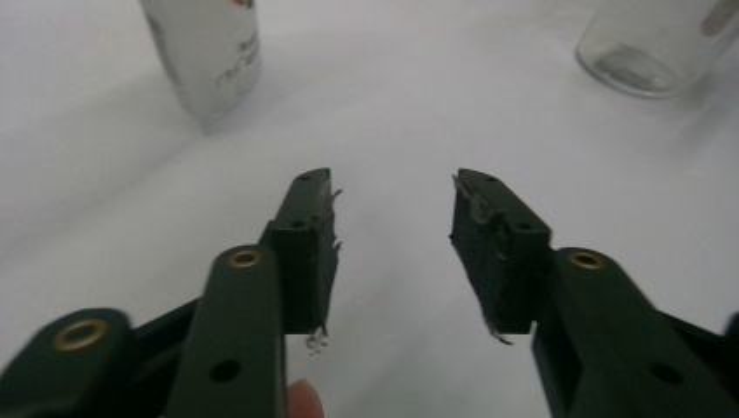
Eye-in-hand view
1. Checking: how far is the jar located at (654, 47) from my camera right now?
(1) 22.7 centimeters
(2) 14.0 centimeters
(1) 22.7 centimeters
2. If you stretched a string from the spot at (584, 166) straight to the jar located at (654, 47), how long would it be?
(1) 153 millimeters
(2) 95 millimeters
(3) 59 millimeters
(2) 95 millimeters
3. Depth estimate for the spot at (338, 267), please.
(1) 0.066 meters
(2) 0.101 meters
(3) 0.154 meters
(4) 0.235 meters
(3) 0.154 meters
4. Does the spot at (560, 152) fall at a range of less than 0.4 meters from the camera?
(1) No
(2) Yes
(2) Yes
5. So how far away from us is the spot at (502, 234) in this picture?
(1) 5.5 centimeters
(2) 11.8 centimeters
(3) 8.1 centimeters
(3) 8.1 centimeters
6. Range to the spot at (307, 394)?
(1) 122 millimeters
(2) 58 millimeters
(1) 122 millimeters
